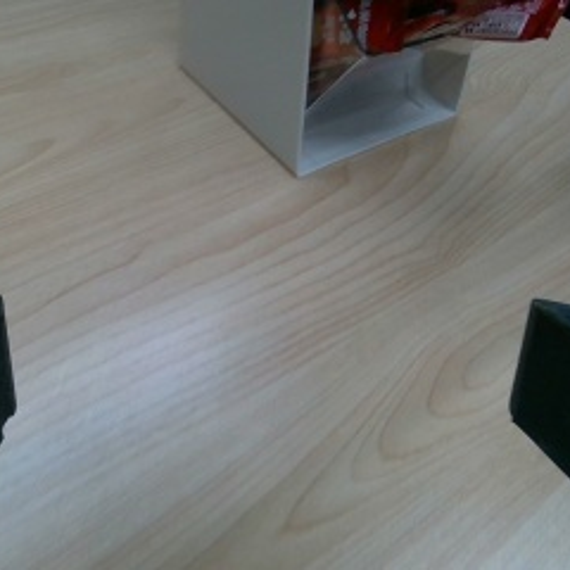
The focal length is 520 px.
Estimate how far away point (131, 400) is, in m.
0.20
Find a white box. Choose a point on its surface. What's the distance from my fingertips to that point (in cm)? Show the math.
Where the fingertips would meet: pixel (255, 319), depth ~ 11.4 cm
White box: pixel (248, 36), depth ~ 26.6 cm
Ahead = object depth - fingertip depth = 26.6 - 11.4 = 15.2 cm
Right of the fingertips ~ 0.9 cm
Down from the fingertips ~ -13.6 cm
Distance = sqrt(ahead**2 + right**2 + down**2) = sqrt(15.2**2 + 0.9**2 + (-13.6)**2) = 20.4 cm
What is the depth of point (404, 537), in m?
0.17
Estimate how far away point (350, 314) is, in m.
0.23
